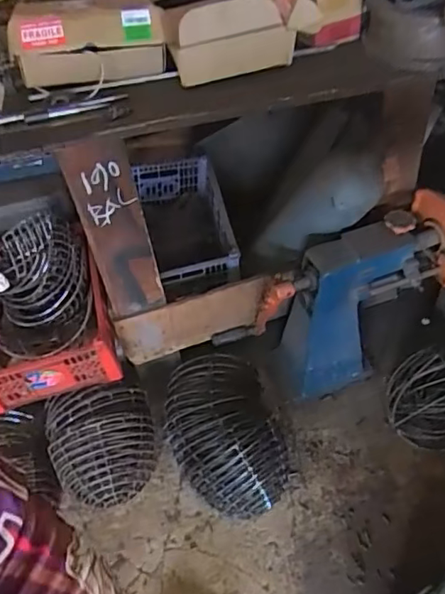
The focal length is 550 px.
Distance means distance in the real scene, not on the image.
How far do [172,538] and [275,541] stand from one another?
229 mm

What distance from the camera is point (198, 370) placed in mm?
1381

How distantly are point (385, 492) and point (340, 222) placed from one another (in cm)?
62.6

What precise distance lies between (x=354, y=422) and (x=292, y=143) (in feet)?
2.814

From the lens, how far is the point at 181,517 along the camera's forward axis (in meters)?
1.274

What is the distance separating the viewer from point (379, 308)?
159.6cm

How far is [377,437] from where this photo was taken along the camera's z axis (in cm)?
135.6

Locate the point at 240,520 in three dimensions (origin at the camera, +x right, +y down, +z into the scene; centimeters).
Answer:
(4.1, 49.4, 124.5)

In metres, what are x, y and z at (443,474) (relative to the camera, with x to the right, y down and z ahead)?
(0.525, 0.420, 1.318)

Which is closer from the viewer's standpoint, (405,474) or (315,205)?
(315,205)

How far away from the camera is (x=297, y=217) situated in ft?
3.980

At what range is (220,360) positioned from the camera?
4.548 feet

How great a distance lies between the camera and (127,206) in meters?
1.093

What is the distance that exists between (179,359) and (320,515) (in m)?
0.514

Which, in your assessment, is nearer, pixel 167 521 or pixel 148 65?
pixel 148 65

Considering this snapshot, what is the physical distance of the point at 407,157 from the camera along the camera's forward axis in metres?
1.191

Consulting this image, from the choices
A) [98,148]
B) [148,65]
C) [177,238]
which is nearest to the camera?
[98,148]

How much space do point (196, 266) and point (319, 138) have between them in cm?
51.3

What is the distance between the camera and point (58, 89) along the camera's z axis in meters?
1.021

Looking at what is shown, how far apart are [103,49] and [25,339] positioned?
0.728 m

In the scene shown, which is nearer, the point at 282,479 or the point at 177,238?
the point at 282,479

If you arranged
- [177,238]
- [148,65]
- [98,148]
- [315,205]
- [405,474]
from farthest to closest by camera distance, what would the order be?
[177,238] → [405,474] → [315,205] → [148,65] → [98,148]

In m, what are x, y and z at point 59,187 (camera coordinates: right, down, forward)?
(-0.446, -0.299, 1.497)
